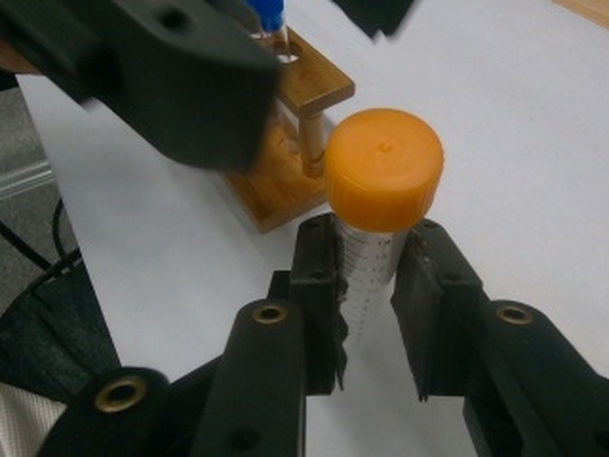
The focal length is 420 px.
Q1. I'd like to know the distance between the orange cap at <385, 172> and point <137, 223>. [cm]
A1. 24.7 cm

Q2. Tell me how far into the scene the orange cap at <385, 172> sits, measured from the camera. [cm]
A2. 5.5 cm

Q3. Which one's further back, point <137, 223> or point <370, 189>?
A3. point <137, 223>

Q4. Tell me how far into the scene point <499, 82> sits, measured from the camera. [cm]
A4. 34.5 cm

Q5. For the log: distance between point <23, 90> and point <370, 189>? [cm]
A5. 40.5 cm

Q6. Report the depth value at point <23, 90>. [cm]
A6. 35.8 cm

